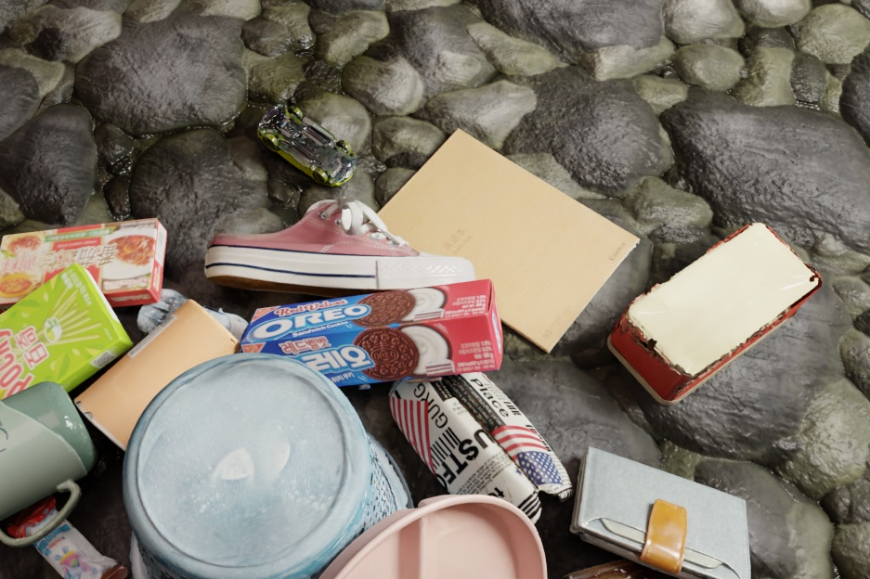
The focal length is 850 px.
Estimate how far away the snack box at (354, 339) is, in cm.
69.1
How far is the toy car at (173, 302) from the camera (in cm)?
74.8
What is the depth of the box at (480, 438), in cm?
69.9
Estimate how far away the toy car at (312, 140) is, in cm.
83.7
